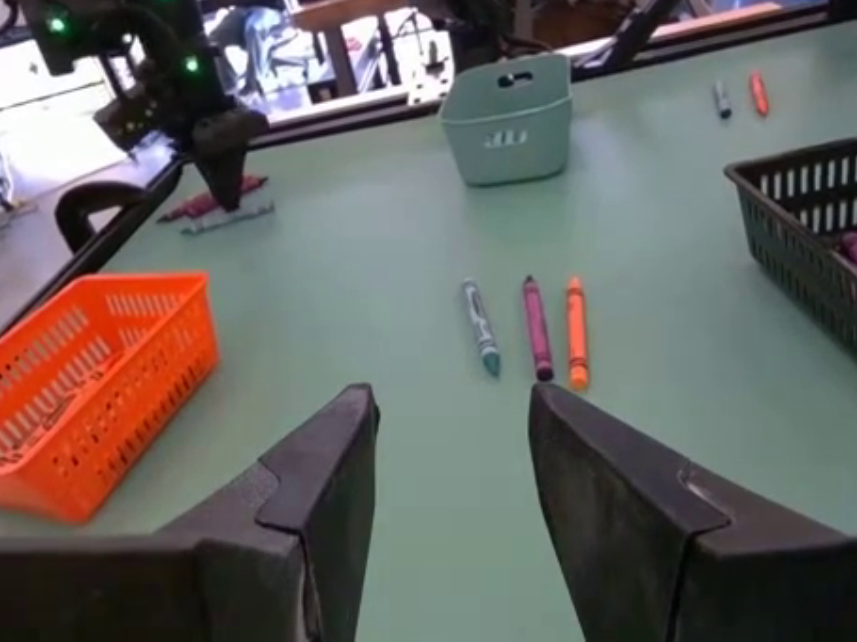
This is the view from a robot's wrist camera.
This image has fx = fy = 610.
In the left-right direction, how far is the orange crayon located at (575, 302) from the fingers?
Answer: Right by 88 mm
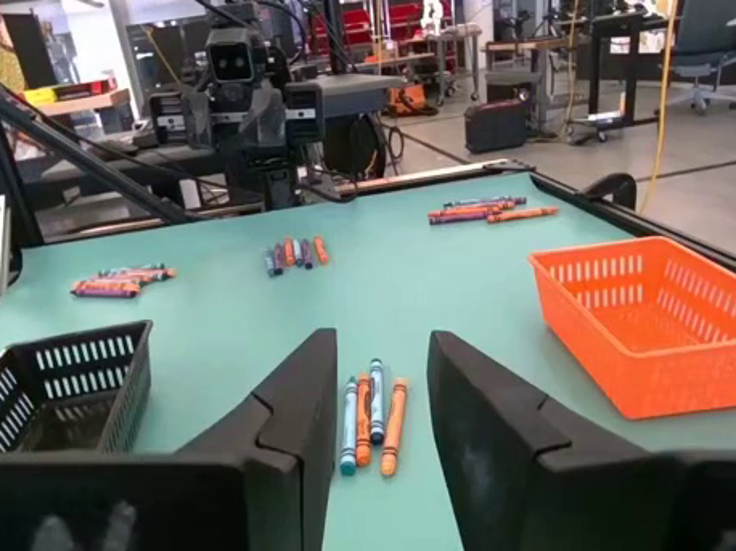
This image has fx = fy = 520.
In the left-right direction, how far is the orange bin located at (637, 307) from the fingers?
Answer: Right by 228 mm
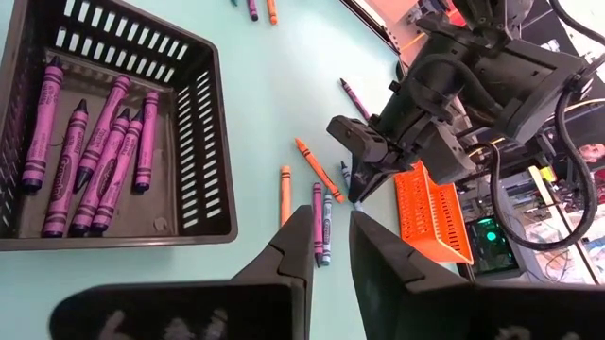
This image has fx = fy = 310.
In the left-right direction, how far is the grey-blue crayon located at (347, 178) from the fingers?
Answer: Right by 39 mm
